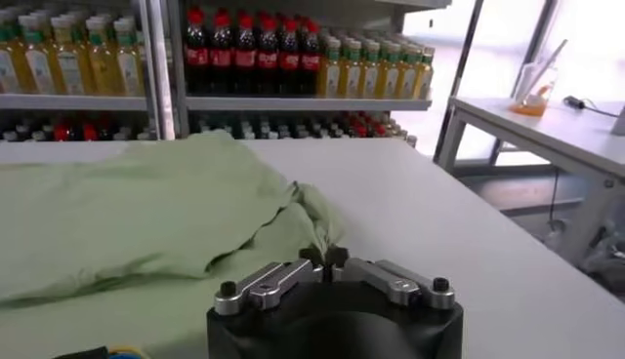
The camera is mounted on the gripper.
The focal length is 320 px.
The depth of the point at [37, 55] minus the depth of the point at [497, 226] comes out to 452 millimetres.
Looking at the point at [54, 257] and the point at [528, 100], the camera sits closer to the point at [54, 257].
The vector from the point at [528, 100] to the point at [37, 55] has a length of 1371 millimetres.
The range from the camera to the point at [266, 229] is 339 millimetres.
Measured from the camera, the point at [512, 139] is 886 millimetres away.
